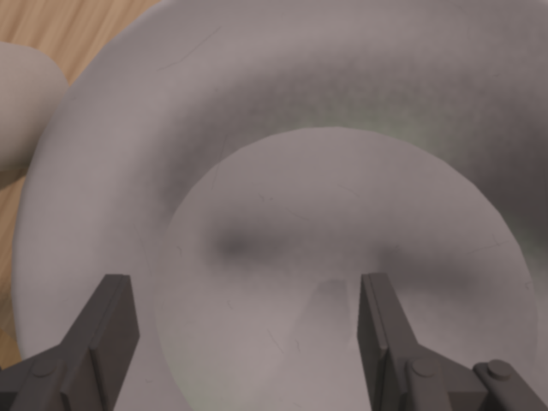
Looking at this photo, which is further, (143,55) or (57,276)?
(57,276)

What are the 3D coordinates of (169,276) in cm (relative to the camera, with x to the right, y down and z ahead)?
(-3.7, 2.5, 18.0)

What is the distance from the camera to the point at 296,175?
0.162 metres

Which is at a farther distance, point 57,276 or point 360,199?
point 57,276

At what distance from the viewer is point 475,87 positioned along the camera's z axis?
5.38 inches

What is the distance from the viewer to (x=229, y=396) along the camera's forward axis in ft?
0.595

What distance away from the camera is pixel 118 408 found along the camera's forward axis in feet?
0.610

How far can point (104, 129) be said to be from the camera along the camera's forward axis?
0.164 m

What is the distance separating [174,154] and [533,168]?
0.351ft

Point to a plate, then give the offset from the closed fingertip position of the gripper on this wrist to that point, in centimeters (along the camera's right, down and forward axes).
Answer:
(338,185), offset (2.8, -3.4, 1.5)

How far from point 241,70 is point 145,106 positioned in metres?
0.033

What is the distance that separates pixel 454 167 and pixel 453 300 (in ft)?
0.132

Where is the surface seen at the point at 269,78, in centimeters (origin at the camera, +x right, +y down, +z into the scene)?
(-0.1, -3.8, 15.3)

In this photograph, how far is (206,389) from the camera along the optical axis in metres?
0.183

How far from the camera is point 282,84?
153 millimetres

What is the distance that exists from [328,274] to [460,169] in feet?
0.169

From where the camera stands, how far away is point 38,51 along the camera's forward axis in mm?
182
